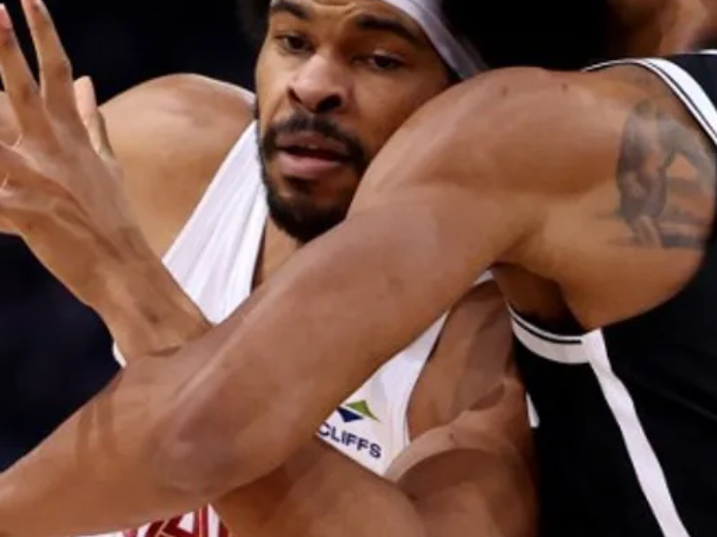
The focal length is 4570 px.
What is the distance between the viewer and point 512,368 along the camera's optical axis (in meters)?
6.28

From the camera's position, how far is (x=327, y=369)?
528 cm

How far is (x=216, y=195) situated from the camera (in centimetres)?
715

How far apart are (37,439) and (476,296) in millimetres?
8661

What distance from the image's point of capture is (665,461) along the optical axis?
18.5 ft

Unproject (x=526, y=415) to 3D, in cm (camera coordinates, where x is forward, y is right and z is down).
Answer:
(611, 22, 20)

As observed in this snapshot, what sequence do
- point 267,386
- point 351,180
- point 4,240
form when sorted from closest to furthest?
point 267,386
point 351,180
point 4,240

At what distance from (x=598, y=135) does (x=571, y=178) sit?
71mm

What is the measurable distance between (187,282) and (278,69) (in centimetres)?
57

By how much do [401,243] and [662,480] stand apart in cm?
52

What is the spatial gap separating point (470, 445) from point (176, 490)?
0.79 m

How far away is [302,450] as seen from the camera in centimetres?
550

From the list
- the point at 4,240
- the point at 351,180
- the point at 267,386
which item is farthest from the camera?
the point at 4,240

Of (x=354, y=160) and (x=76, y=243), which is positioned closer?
(x=76, y=243)

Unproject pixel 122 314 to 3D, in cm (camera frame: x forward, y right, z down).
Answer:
(551, -28, 6)

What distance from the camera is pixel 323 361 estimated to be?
528 centimetres

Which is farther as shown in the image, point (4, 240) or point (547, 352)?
point (4, 240)

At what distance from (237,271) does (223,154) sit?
44 cm

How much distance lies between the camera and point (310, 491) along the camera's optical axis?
5464 millimetres

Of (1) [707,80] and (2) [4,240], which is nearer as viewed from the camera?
(1) [707,80]

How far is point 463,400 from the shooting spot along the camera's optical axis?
6290mm

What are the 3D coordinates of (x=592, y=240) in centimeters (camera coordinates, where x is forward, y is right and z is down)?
(551, 28, -3)

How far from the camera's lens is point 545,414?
5.85 meters
